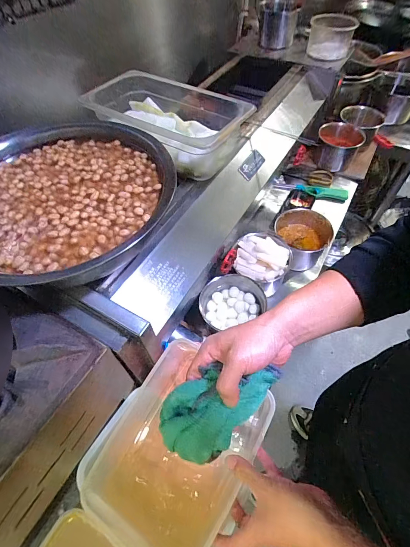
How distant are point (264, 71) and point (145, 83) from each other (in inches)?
23.10

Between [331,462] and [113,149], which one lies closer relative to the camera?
[331,462]

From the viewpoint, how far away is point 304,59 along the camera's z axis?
944 mm

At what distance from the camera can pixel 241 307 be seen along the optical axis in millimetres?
651

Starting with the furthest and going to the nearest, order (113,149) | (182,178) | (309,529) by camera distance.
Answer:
(182,178) > (113,149) > (309,529)

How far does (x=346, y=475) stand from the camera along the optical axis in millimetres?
417

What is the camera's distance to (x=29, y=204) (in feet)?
1.448

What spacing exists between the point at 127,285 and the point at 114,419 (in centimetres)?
30.2

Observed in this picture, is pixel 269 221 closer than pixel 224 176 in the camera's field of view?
No

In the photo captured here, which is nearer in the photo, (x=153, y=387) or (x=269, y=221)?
(x=153, y=387)

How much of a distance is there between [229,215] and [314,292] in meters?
0.336

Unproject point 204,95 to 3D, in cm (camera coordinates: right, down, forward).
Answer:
(-0.1, -35.8, 58.6)

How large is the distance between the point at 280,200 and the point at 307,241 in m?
0.204

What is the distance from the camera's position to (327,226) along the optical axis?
0.752 meters

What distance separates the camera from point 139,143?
1.675 ft

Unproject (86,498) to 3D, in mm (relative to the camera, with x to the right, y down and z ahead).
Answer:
(-176, 336, 436)

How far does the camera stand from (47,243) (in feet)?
1.296

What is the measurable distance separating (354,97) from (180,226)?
98.4 cm

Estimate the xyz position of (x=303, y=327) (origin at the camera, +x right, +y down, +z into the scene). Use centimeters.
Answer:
(11.9, 6.5, 35.3)

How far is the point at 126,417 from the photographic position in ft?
1.699

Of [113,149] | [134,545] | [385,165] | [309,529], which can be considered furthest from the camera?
[385,165]

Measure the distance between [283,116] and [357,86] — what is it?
0.481 m

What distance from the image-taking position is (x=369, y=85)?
3.621ft
